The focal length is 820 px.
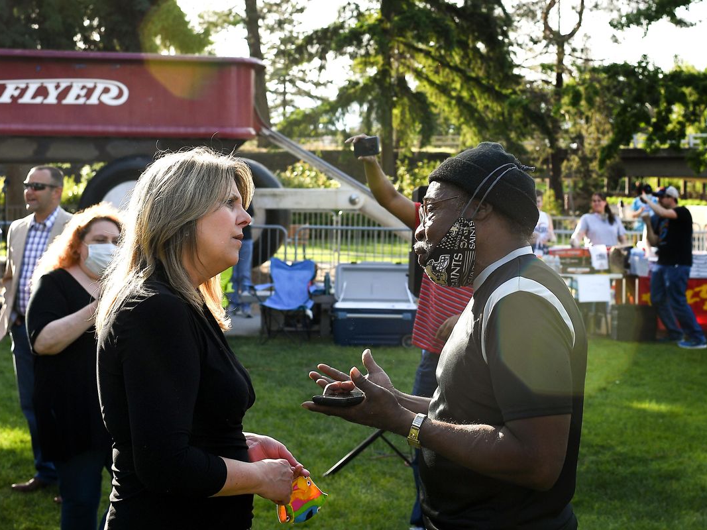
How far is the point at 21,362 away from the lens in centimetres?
523

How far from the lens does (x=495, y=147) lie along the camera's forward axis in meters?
2.37

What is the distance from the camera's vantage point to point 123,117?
10.8m

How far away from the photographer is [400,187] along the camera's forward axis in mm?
27123

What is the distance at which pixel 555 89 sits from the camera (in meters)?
25.2

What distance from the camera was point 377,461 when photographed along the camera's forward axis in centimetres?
614

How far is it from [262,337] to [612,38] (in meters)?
22.9

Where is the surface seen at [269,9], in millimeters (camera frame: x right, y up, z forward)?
(-3420, 10378, 33441)

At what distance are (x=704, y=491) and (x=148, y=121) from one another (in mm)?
8033

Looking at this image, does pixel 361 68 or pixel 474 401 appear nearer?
pixel 474 401

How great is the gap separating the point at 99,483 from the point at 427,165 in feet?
81.0

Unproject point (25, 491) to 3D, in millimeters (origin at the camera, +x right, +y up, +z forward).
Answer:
(-2146, -1481, 5373)

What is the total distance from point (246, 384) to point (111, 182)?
8.78 m

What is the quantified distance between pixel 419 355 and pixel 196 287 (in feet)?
25.6

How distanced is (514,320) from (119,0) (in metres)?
22.2

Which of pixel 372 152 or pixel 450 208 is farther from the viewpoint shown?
pixel 372 152

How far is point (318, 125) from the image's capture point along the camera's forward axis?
27.5 metres

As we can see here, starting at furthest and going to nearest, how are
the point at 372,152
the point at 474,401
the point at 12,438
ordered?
the point at 12,438 > the point at 372,152 > the point at 474,401

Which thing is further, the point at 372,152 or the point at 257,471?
the point at 372,152

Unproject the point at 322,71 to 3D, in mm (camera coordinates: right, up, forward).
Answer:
(-987, 6118, 26086)

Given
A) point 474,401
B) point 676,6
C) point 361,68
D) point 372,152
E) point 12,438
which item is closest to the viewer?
point 474,401

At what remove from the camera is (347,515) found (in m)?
5.15

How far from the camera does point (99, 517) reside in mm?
5069
